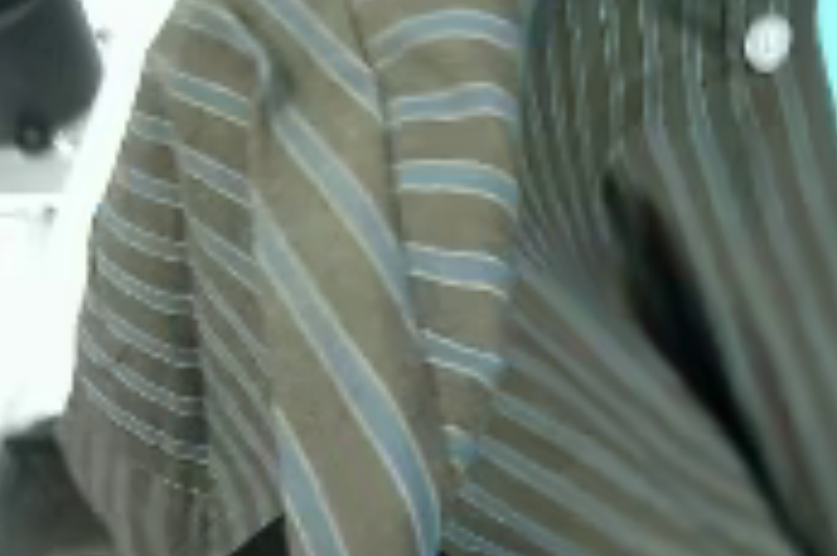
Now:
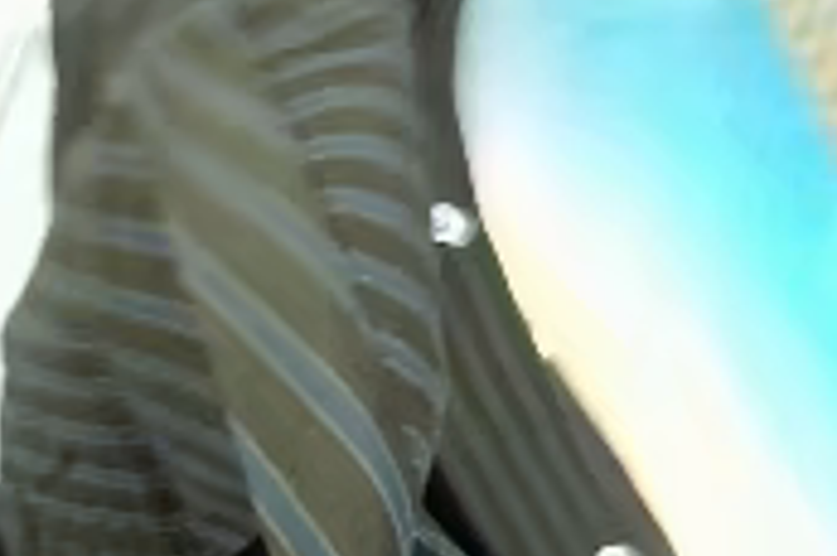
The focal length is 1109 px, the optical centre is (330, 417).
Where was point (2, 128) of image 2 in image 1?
[143, 22]
